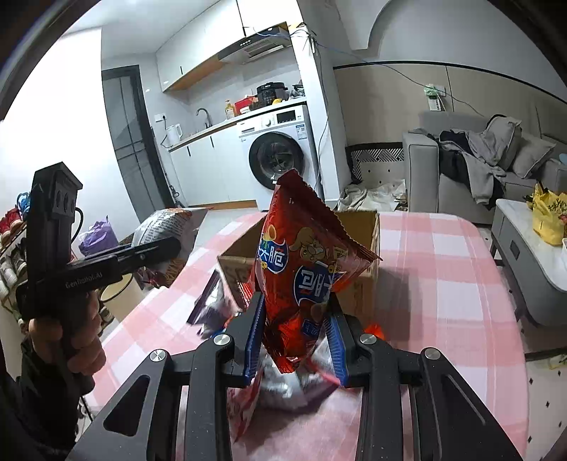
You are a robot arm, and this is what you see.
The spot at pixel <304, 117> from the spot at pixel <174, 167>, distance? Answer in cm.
That's roughly 206.9 cm.
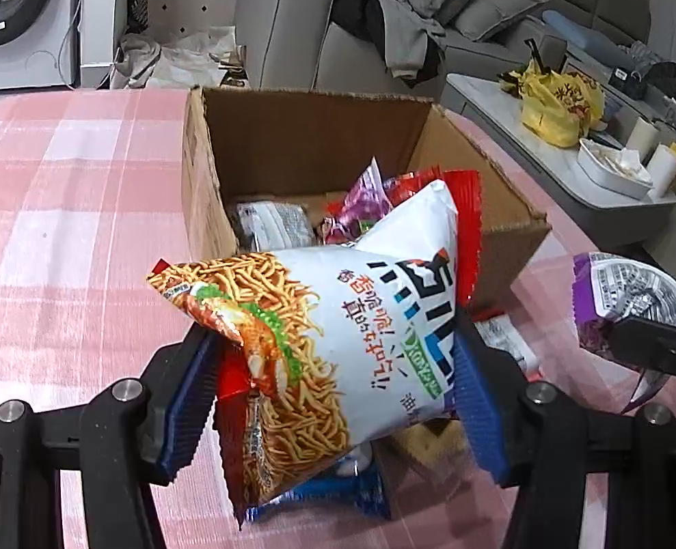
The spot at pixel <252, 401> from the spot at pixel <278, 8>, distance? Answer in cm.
That's roughly 171.0 cm.
